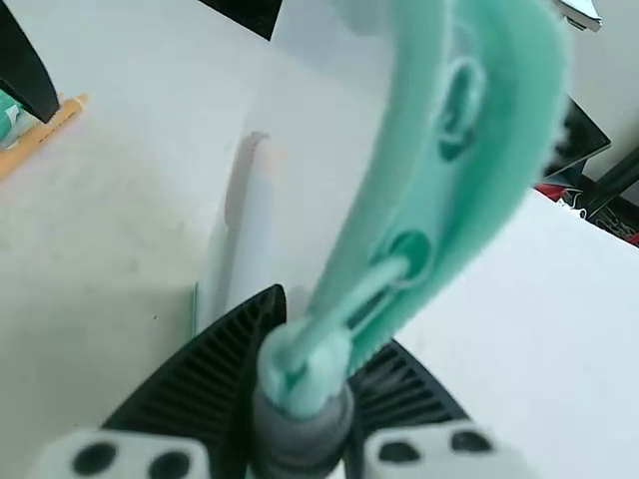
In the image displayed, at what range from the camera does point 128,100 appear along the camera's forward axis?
30.7 centimetres

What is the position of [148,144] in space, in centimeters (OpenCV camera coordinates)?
(-11.9, -6.2, 29.4)

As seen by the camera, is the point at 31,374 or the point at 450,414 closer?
the point at 450,414

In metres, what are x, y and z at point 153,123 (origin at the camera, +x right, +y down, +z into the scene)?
(-0.120, -0.079, 0.305)

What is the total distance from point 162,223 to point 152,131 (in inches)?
2.89

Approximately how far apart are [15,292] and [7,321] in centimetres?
1.5

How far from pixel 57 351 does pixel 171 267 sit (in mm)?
68

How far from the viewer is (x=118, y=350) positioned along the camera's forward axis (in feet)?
0.712

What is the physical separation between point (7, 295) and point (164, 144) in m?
0.132

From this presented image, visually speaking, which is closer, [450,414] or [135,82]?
[450,414]

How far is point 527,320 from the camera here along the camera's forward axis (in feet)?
1.064

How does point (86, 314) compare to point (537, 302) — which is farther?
point (537, 302)

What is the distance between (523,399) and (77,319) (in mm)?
259

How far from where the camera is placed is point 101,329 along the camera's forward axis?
0.219 m

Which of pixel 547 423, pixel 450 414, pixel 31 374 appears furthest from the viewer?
pixel 547 423

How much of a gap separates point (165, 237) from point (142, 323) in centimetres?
5.6

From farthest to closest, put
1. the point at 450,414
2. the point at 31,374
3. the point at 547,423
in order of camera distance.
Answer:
the point at 547,423 → the point at 31,374 → the point at 450,414

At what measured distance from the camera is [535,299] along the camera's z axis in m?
0.340

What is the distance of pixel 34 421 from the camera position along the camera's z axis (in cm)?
18.7

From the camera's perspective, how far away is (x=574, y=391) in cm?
30.6

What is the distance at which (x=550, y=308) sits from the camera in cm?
34.0

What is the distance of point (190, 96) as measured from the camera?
32.9 centimetres

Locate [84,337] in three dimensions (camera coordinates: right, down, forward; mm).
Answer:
(-117, 46, 214)
